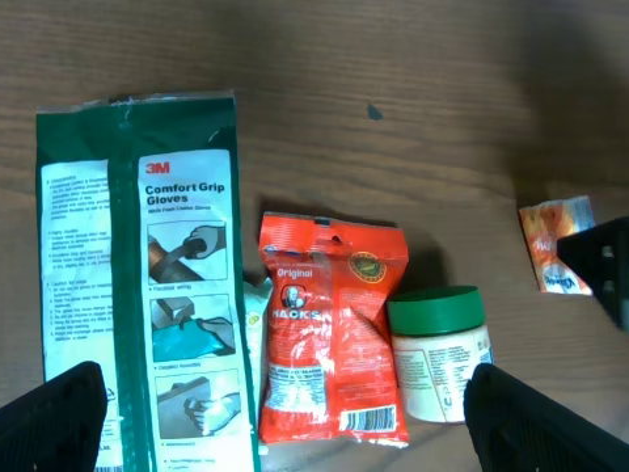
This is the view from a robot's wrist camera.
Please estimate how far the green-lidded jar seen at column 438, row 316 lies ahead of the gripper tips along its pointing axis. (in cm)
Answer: Measured along the approach axis, the fingertips are short of the green-lidded jar seen at column 438, row 316 by 16.0 cm.
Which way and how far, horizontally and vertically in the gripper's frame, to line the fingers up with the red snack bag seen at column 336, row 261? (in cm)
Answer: Aligning the claw with the red snack bag seen at column 336, row 261 in the end effector's frame takes 3.8 cm right and 7.6 cm down.
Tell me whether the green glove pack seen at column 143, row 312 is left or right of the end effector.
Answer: The side of the gripper that the green glove pack seen at column 143, row 312 is on is the left.
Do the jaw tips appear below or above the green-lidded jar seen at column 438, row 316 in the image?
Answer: The jaw tips appear below the green-lidded jar seen at column 438, row 316 in the image.
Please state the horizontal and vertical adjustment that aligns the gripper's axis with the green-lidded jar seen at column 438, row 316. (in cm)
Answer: To center the green-lidded jar seen at column 438, row 316 on the tool axis, the gripper moves 10.4 cm right and 10.0 cm down.
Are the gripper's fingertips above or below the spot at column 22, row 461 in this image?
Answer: In the image, the gripper's fingertips are above the spot at column 22, row 461.
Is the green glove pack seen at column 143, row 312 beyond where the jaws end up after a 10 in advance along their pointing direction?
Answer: No
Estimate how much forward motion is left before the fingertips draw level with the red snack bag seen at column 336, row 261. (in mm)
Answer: The remaining forward travel before the fingers are even with the red snack bag seen at column 336, row 261 is 193 mm.
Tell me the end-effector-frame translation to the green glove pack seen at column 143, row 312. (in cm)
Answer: In the end effector's own frame, reaching the green glove pack seen at column 143, row 312 takes a move of 8.6 cm left, 8.7 cm down and 14.7 cm forward.
